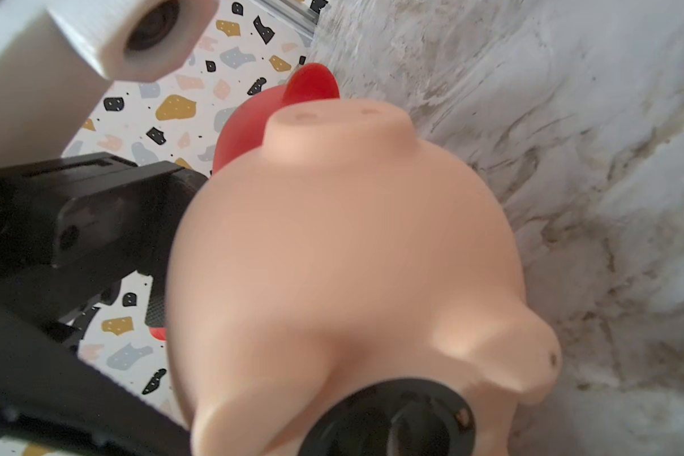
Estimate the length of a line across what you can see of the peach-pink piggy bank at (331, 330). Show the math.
True span ≈ 8.7 cm
Edges: (167, 330), (551, 330)
Apparent span = 551 - 167 = 384 px
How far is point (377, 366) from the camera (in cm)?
7.9
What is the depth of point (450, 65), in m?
0.236
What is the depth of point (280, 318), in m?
0.076
